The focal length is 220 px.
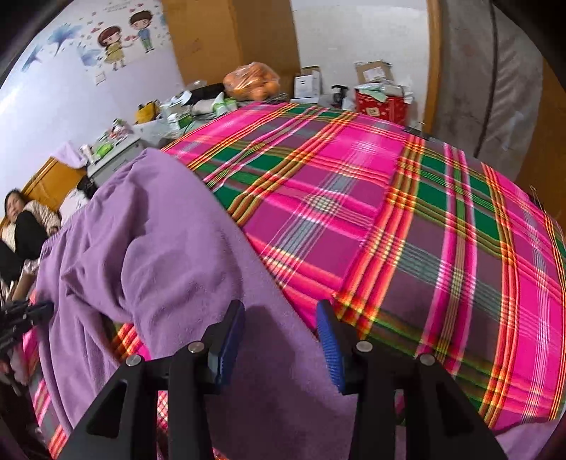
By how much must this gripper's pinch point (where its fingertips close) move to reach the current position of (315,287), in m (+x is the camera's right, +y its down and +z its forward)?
(0.023, -0.009, 0.019)

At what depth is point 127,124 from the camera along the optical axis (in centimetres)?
117.2

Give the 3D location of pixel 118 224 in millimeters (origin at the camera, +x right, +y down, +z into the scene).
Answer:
(-187, -28, 199)

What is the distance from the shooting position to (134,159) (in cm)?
32.7

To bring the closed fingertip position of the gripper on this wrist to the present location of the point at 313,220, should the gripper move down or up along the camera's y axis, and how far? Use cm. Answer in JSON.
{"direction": "up", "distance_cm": 6.1}

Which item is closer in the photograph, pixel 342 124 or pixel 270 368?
pixel 270 368

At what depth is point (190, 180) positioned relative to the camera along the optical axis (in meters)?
0.241

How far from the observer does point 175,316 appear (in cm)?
13.5

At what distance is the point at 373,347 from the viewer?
0.075 metres

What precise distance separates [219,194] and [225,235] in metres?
0.068

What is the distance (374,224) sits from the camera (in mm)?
174

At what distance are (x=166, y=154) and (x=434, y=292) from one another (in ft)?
1.284

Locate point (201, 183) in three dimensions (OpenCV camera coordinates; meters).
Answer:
(-0.093, -0.076, 0.234)

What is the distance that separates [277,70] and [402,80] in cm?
82.2

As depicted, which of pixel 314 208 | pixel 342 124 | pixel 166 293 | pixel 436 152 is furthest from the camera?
pixel 342 124

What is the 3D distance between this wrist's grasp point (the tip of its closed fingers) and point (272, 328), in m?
0.015

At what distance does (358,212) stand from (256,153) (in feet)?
0.548

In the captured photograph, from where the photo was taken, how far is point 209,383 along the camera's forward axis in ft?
0.209

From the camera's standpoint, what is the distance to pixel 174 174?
10.09 inches

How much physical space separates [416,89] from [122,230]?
1.511m

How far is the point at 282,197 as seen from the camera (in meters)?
0.208

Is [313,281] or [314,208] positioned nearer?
[313,281]

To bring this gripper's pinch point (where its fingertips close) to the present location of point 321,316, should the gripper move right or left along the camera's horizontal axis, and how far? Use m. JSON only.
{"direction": "right", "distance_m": 0.021}

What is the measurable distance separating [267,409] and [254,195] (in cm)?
18.8

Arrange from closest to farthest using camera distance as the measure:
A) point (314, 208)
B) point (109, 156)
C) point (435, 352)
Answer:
1. point (435, 352)
2. point (314, 208)
3. point (109, 156)

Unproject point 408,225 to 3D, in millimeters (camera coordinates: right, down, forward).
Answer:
(114, -20, 168)

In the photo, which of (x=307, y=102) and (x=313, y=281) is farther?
(x=307, y=102)
